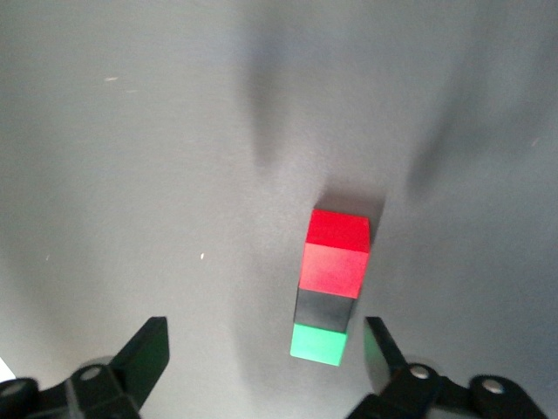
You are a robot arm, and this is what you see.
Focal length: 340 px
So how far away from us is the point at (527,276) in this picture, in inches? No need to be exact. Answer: The point at (527,276) sits about 8 in away.
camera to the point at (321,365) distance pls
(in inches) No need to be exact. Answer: 11 in or so.
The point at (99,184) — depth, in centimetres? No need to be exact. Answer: Roughly 23 cm.
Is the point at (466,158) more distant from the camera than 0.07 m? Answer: yes
